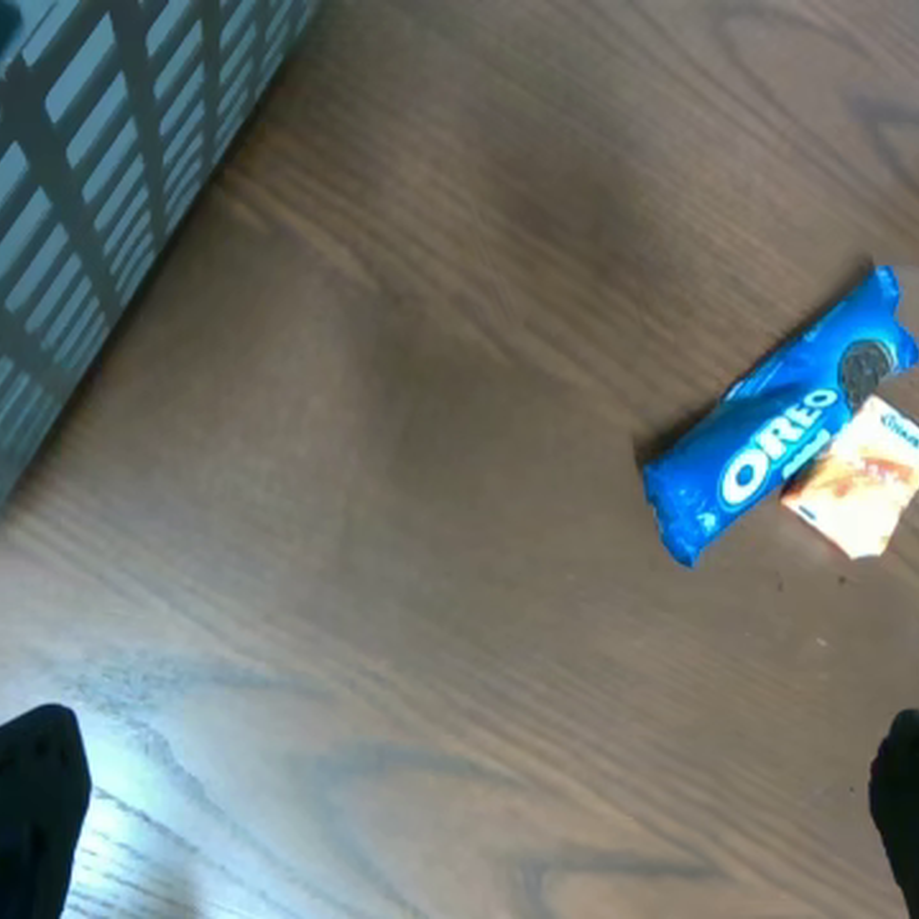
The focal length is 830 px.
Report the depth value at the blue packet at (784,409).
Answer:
0.412 m.
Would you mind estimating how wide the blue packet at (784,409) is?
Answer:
0.054 m.
